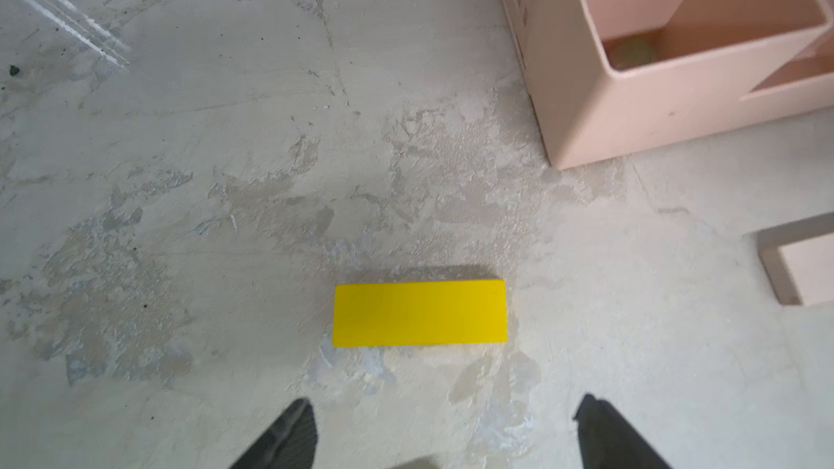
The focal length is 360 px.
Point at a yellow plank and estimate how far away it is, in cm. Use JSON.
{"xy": [419, 312], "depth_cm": 18.8}
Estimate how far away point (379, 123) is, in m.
0.237
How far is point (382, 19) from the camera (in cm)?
25.9
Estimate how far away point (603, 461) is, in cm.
8.4
